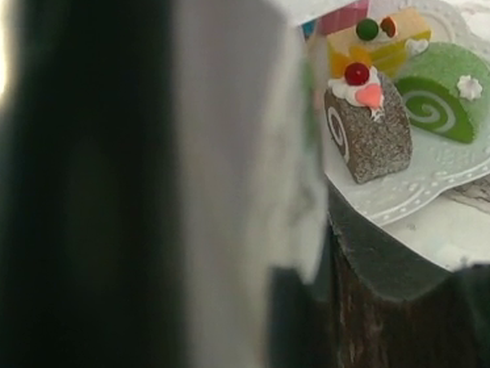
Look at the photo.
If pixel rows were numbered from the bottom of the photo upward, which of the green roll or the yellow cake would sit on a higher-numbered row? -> the yellow cake
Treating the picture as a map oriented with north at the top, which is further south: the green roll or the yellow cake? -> the green roll
